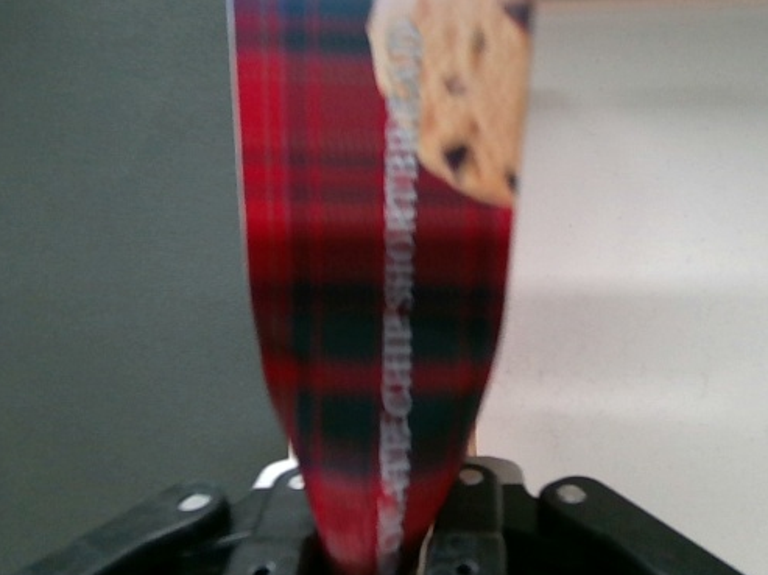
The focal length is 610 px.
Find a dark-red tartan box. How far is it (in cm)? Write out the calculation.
Position in the image: (380, 237)
Edge pixels: (248, 279), (508, 261)
Size in the image = √((508 − 248)² + (279 − 261)²) = 261 px
Real size ≈ 3.7 cm
Depth = focal length × real size / size in the image = 610 × 3.7 / 261 = 8.6 cm
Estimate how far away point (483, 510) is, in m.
0.104
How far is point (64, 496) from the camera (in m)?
0.248
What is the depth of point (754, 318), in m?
0.225
